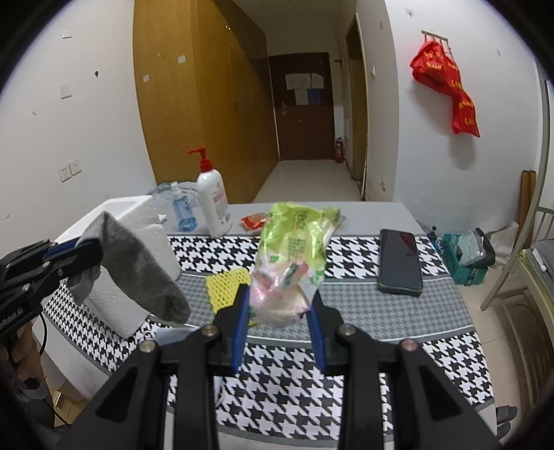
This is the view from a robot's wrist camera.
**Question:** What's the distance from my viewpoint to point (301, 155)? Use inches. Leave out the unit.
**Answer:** 146.9

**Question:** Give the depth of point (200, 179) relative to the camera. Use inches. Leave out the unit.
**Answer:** 15.7

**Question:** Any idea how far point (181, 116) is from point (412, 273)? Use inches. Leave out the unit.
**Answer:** 63.6

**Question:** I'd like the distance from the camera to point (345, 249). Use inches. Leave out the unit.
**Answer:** 15.1

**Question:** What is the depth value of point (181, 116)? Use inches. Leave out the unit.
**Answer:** 49.3

